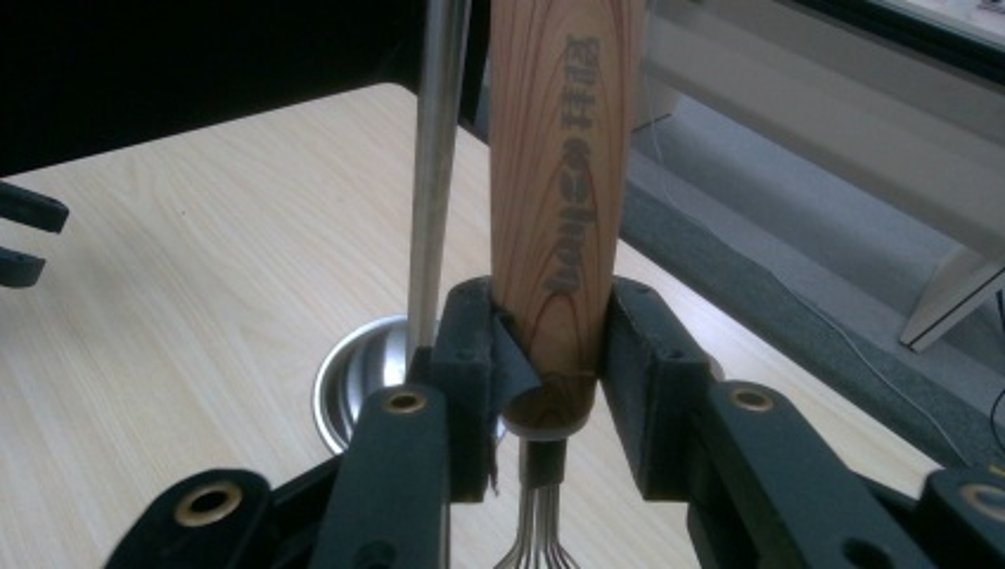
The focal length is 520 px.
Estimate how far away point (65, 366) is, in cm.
36.1
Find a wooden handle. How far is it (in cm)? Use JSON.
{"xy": [567, 41], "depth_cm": 7.9}
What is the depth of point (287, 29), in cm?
128.4
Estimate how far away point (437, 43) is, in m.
0.222
